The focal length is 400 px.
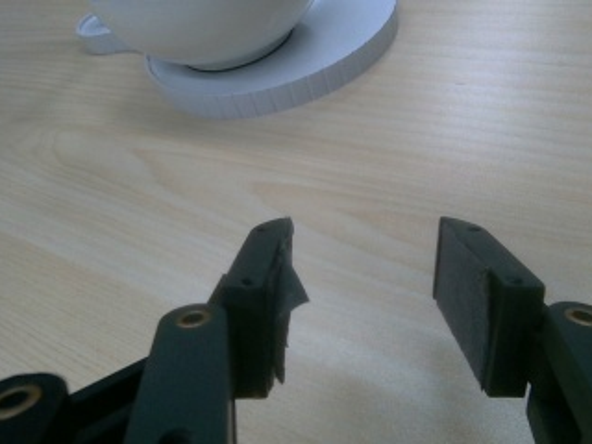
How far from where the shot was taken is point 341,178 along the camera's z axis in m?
0.178

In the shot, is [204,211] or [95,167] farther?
[95,167]

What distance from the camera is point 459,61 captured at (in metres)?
0.205

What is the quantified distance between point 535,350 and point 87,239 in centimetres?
19.4

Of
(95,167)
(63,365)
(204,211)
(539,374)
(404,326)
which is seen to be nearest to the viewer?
(539,374)

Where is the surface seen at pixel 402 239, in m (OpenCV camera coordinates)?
(0.041, 0.007, 0.151)

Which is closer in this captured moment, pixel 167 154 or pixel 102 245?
pixel 102 245

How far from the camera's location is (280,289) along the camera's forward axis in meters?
0.083

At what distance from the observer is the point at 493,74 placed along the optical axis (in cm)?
19.2

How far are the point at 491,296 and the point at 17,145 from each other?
30.0cm

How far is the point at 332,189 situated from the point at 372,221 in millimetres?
26

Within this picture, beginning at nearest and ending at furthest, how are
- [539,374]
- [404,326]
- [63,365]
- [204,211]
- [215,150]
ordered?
[539,374]
[404,326]
[63,365]
[204,211]
[215,150]

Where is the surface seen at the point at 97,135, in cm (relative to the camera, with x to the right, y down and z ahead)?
(-11.9, -5.2, 25.3)

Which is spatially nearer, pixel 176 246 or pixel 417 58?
pixel 176 246

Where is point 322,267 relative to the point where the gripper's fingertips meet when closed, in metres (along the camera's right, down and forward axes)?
(-0.007, 0.011, 0.043)

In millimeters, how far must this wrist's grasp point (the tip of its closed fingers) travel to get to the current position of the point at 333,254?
45

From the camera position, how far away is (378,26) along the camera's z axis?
0.218m

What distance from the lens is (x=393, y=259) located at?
147mm

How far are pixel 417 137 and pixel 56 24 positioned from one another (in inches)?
14.75

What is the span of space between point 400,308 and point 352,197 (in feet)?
0.179

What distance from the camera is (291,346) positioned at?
0.139m

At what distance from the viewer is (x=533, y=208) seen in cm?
14.3

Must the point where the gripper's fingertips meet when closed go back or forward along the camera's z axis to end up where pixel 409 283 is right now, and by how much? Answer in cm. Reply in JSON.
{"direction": "forward", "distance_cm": 2.8}

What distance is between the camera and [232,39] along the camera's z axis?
0.200 metres

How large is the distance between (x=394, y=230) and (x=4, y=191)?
225 millimetres

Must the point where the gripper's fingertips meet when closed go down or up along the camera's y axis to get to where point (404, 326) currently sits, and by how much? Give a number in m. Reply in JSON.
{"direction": "down", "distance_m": 0.028}

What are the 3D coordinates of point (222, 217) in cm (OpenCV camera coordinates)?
(-3.2, -0.2, 18.4)
